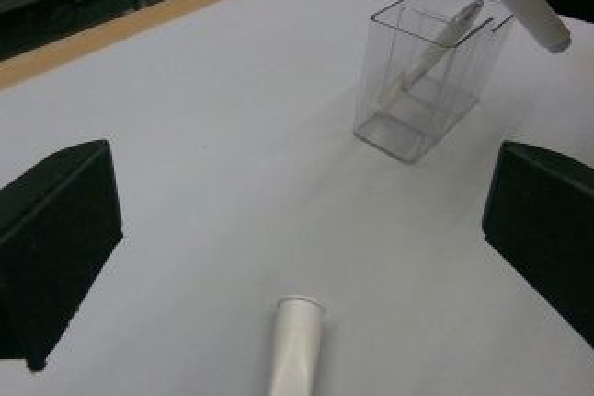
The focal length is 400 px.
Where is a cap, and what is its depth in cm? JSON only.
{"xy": [293, 345], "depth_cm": 19.8}
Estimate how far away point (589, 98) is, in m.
0.376
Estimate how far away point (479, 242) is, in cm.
26.5
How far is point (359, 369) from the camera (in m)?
0.211
